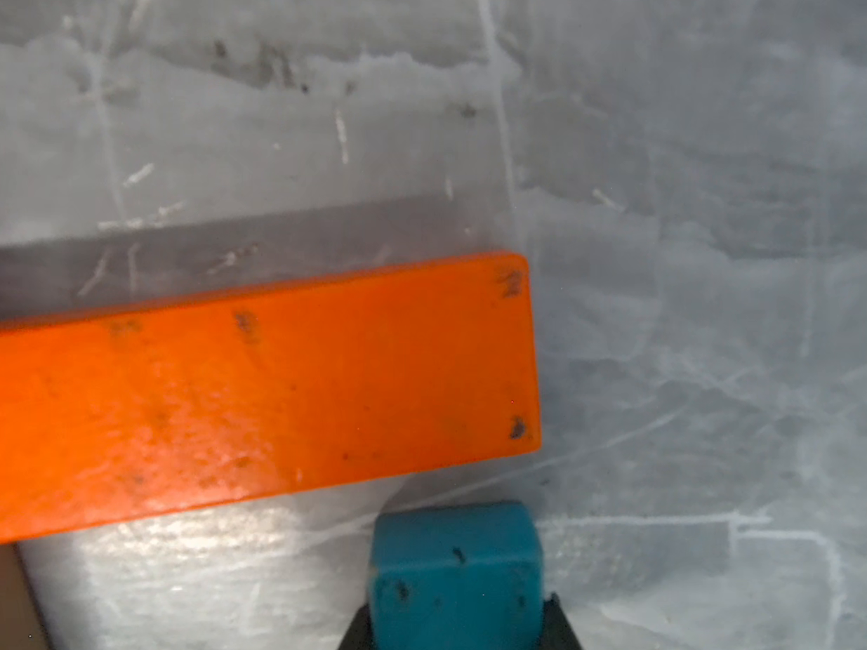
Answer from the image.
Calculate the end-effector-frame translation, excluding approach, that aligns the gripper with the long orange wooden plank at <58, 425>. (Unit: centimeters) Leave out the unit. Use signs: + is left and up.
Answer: 5.8, 5.0
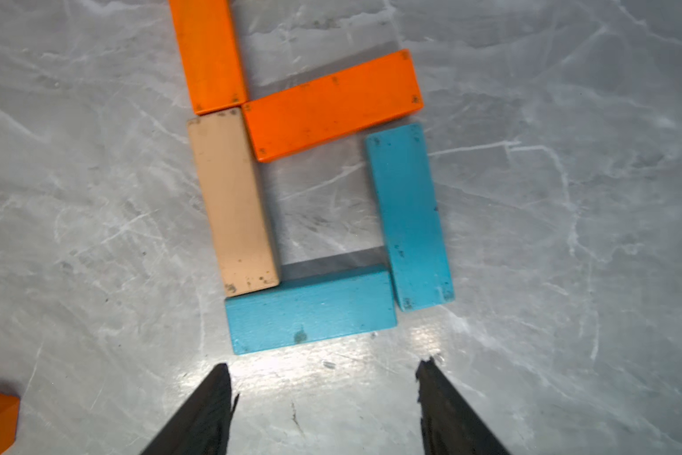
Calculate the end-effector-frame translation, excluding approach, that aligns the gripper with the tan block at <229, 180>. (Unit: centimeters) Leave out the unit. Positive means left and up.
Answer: 5.2, 3.1
